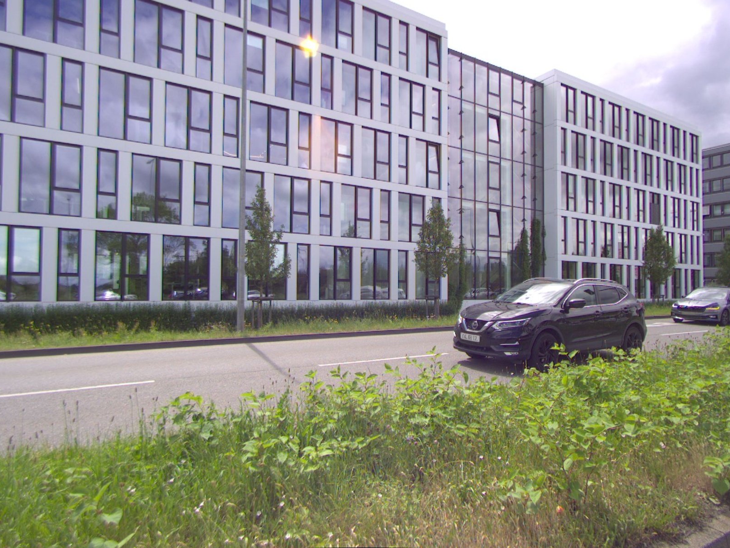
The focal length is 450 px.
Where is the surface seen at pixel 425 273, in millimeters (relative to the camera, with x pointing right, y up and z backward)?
(3237, 24, -23830)

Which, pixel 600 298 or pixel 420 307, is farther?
pixel 420 307

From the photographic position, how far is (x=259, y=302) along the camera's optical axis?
23.1 m

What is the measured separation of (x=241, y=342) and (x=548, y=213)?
32.6m

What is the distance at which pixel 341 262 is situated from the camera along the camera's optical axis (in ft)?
102

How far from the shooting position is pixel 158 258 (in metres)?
21.0

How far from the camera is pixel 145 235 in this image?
819 inches

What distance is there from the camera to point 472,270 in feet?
109

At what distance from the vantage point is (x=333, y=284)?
2575cm

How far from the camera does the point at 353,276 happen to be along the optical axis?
26391 mm

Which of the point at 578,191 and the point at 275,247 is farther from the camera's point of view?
the point at 578,191

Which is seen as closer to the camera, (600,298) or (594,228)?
(600,298)

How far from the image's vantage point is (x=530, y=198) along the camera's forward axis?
1509 inches

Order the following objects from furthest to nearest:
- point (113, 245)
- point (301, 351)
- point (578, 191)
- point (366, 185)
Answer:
point (578, 191)
point (366, 185)
point (113, 245)
point (301, 351)

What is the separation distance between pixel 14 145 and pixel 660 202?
51895mm

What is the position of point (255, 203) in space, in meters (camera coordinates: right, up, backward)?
(-4.59, 2.82, -18.90)

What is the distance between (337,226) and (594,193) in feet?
84.7

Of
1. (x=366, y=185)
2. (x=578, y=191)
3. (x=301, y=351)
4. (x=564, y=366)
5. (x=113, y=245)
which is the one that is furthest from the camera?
(x=578, y=191)

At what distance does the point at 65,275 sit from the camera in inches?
761

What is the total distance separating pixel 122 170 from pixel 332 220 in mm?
10635

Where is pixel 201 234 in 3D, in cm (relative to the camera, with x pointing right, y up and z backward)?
(-804, 186, -2215)

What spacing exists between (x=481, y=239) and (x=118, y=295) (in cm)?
2807

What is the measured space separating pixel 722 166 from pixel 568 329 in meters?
72.7
